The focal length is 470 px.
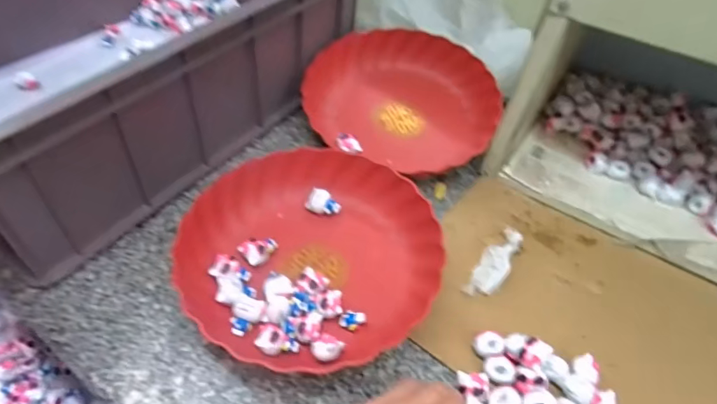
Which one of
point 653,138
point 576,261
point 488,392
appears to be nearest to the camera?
point 488,392

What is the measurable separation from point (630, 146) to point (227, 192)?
1.646ft

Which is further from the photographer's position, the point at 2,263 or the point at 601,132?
the point at 601,132

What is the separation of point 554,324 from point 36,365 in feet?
1.97

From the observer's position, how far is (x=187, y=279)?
41.8 centimetres

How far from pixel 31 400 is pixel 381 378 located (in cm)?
41.7

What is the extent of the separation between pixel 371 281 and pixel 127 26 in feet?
1.83

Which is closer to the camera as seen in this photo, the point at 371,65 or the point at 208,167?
the point at 208,167

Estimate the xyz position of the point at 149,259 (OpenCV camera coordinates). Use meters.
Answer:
(-0.210, 0.057, 0.476)

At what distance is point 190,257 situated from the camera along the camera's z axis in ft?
1.44

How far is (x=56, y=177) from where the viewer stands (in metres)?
0.39

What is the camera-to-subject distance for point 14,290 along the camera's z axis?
44.6 centimetres

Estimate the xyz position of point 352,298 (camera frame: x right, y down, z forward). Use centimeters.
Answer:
(-0.6, 9.5, 46.4)

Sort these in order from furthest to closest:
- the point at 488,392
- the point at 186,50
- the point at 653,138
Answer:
the point at 653,138 → the point at 186,50 → the point at 488,392

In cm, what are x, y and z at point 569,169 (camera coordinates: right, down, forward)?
(26.4, -4.1, 59.2)

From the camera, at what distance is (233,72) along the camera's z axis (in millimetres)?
510

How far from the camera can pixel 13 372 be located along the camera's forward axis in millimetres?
570

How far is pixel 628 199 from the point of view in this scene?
1.875 feet

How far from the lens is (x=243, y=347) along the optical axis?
400 millimetres

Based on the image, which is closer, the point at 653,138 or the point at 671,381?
the point at 671,381

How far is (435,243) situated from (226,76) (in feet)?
0.92

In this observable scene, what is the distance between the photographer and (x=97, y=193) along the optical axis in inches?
17.35

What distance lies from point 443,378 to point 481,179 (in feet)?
0.83
